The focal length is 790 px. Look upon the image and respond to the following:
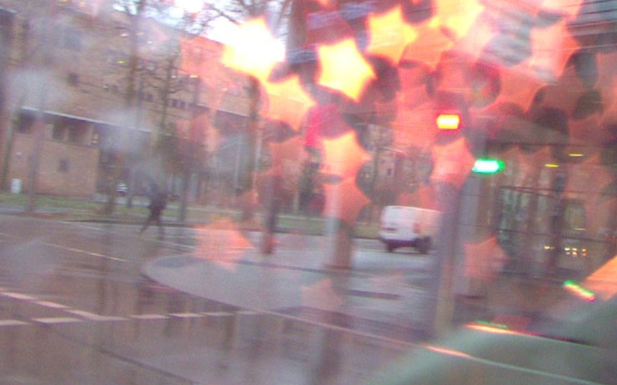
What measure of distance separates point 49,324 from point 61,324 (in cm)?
15

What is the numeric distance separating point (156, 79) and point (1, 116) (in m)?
17.3

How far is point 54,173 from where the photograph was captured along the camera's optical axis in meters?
65.7

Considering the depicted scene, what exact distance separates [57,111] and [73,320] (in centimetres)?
5860

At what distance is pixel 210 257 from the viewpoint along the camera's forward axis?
68.2ft

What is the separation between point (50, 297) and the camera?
11.4 metres

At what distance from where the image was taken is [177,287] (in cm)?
1505

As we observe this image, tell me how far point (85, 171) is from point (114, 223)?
3927 cm

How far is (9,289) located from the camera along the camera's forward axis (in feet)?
39.3

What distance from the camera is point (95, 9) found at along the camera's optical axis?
102 ft

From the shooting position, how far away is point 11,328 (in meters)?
8.76

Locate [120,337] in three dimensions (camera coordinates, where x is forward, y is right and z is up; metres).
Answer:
(8.89, -2.01, -1.54)

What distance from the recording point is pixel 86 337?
344 inches

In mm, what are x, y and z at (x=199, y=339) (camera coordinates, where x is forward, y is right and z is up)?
(9392, -1232, -1673)

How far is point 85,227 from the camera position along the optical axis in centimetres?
2692

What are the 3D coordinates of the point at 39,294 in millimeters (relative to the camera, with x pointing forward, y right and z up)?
(11607, -3696, -1400)

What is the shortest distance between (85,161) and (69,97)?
5007mm

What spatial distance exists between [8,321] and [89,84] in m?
60.4

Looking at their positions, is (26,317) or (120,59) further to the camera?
(120,59)
